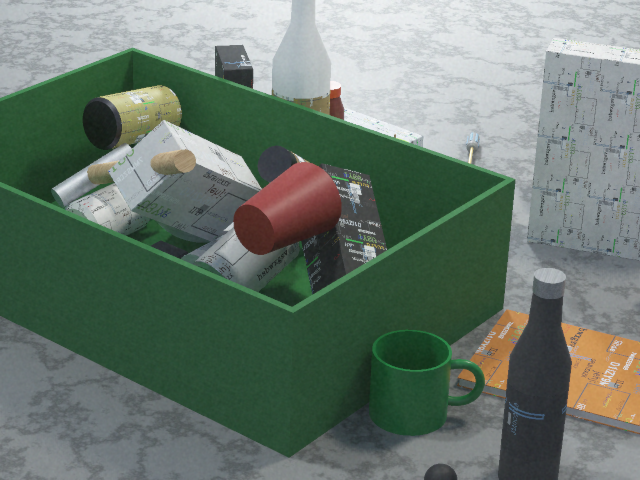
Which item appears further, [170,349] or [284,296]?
[284,296]

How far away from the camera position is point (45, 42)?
2680 millimetres

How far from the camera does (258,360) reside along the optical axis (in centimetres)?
166.3

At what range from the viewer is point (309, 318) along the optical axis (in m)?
1.633

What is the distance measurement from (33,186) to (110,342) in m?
0.399

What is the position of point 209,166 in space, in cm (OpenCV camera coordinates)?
(-12.3, -8.2, 184.7)

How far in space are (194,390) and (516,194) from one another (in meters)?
0.673

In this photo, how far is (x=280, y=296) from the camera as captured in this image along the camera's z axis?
197.1cm

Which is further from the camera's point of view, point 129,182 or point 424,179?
point 424,179

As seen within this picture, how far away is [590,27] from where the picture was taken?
282.3 cm

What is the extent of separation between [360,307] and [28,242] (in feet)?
1.279

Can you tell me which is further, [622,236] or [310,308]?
[622,236]

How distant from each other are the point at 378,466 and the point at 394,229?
1.378ft

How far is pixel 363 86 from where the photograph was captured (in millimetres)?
2560

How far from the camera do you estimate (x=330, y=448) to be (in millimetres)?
1703

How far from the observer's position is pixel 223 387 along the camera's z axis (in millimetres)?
1712

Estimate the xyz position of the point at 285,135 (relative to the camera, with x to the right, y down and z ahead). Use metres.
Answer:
(-0.043, -0.130, 2.080)
